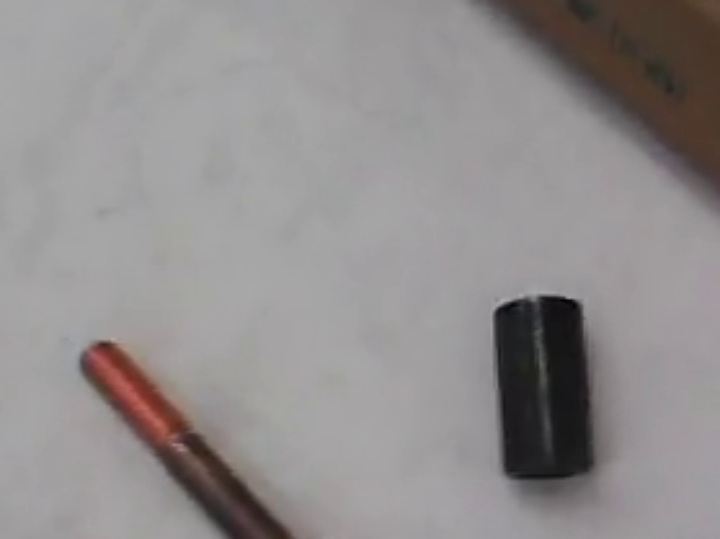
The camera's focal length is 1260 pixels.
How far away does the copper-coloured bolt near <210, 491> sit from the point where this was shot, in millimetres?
240
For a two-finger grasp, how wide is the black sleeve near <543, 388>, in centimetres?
1.7
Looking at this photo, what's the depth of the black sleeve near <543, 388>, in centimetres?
24.0
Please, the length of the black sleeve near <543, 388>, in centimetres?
3.5
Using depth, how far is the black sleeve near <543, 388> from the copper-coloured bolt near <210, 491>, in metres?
0.066
